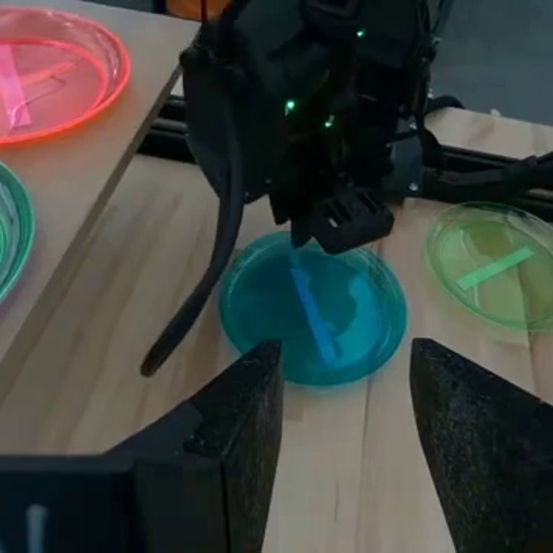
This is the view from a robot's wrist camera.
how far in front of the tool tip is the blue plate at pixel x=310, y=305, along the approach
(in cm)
About 29.7 centimeters.

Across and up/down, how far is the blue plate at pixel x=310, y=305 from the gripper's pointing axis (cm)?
Left by 1.1 centimeters, down by 11.1 centimeters.

